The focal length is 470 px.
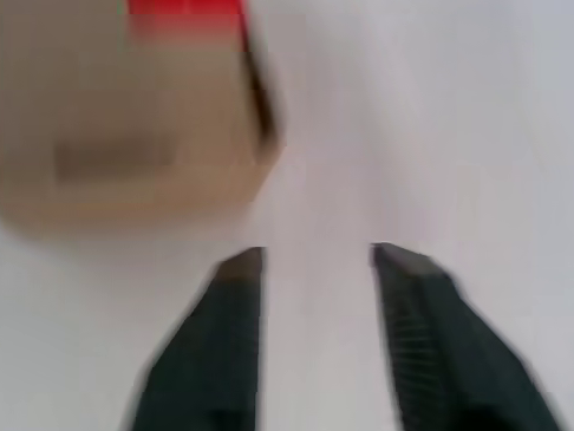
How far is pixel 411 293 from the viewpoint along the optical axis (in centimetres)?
7.4

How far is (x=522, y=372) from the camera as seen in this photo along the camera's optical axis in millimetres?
61

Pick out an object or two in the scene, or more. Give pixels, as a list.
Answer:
- box (105,116)

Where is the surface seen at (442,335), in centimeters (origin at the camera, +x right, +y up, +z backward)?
(2.2, -1.7, -6.4)

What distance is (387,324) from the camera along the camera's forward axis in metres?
0.087

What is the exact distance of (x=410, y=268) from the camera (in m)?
0.078

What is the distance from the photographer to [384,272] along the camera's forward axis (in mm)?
90

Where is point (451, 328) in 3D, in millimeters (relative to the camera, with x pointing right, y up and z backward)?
(23, -16, -65)

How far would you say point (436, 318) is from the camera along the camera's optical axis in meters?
0.067

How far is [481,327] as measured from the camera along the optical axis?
6.6 centimetres

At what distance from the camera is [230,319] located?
6.9cm
